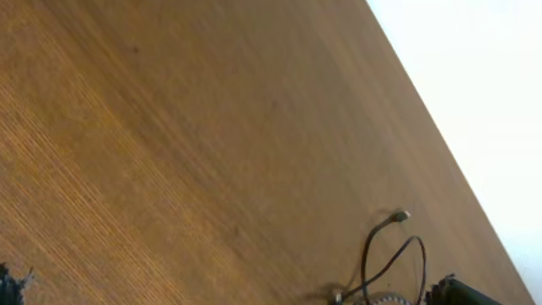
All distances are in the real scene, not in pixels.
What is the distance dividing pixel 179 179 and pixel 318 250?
170 mm

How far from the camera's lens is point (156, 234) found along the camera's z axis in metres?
0.304

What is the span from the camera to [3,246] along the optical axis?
0.231m

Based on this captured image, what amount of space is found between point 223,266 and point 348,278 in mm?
164

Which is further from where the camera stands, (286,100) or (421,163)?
(421,163)

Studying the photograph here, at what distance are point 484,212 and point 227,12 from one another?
57.3 cm

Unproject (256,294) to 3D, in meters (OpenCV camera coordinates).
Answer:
(-0.012, 0.117, 0.360)

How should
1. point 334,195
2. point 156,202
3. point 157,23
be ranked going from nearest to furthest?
point 156,202
point 157,23
point 334,195

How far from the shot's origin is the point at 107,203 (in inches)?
11.11

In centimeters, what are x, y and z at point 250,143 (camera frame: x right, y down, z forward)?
(-2.0, -0.9, 39.1)

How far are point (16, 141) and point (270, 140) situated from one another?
0.223 meters

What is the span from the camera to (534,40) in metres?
0.561

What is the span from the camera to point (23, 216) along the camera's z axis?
0.242 meters

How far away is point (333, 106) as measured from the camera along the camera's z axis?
1.644ft

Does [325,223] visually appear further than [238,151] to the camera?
Yes

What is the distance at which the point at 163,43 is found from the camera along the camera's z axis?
0.343 m

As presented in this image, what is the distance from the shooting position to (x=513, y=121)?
2.095ft

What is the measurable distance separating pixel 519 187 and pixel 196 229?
0.571m

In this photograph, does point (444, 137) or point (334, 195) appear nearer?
point (334, 195)

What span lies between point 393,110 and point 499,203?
0.278 meters

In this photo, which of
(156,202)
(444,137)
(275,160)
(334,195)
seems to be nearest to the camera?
(156,202)

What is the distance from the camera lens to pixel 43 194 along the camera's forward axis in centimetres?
25.3

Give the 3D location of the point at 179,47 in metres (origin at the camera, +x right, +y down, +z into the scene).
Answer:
(-0.077, -0.087, 0.355)
